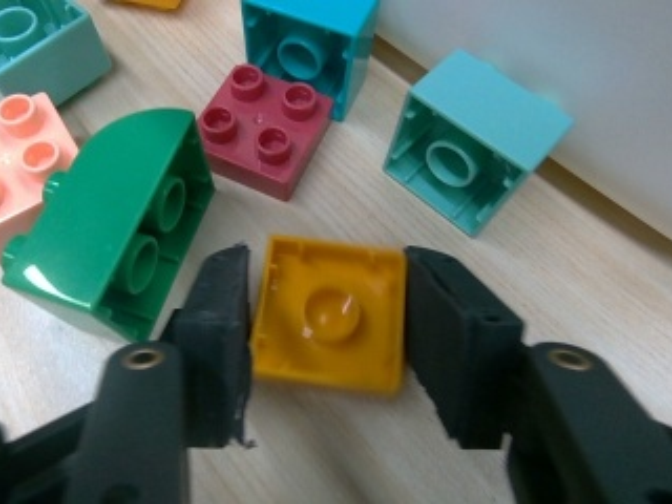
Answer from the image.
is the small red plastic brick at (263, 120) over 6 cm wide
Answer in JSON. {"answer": false}
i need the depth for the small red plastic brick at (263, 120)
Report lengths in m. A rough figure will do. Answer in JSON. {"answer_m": 0.13}
